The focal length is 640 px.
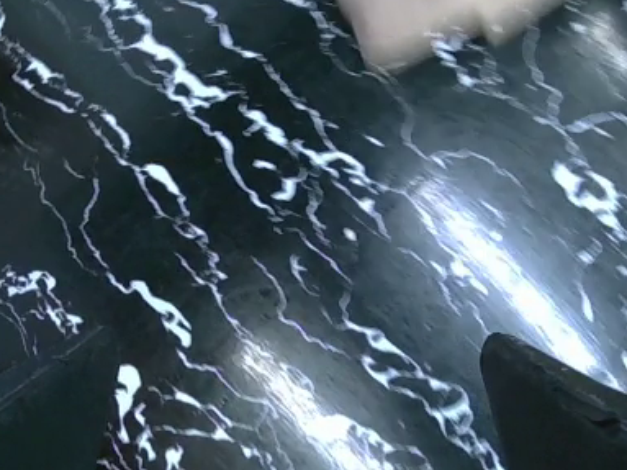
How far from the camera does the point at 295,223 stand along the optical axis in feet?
1.304

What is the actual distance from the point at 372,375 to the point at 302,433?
2.27 inches

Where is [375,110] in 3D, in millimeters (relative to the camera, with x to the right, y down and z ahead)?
(38, -76, 397)

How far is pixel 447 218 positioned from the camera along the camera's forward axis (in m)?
0.397

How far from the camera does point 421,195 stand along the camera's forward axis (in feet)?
1.302

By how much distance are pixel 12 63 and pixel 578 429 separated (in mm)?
400

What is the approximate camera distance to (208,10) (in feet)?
1.301

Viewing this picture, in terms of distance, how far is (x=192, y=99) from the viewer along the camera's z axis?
0.397 metres

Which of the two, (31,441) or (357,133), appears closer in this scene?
(31,441)

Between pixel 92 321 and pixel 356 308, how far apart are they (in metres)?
0.166

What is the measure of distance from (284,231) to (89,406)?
0.896 feet

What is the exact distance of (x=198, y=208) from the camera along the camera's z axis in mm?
398

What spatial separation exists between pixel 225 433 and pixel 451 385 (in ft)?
0.478

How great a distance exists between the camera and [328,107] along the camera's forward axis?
1.302ft

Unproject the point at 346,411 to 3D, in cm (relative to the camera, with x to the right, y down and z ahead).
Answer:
(2.1, 11.2, 39.8)

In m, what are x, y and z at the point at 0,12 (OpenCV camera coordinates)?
(-0.193, -0.137, 0.397)

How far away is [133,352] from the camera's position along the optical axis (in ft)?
1.307

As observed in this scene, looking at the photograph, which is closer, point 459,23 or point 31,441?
point 31,441

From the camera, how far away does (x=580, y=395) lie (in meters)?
0.103

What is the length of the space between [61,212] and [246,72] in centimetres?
14.4
